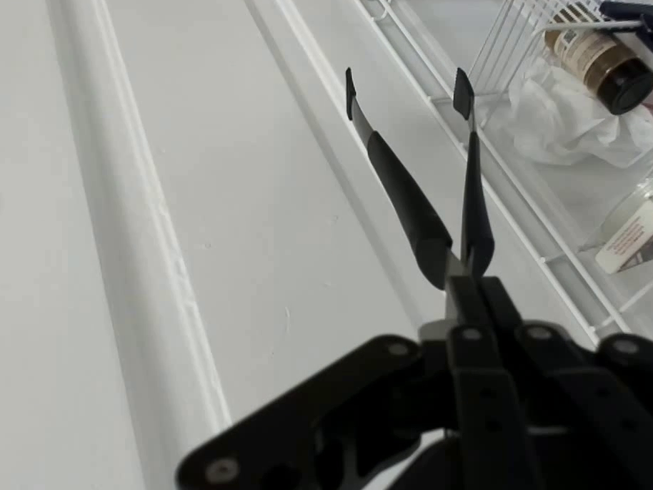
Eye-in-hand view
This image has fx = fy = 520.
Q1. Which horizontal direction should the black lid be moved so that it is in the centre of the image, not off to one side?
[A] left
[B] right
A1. [A] left

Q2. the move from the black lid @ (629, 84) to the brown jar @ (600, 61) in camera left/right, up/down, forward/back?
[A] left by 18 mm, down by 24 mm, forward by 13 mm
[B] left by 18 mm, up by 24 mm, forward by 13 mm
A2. [B] left by 18 mm, up by 24 mm, forward by 13 mm

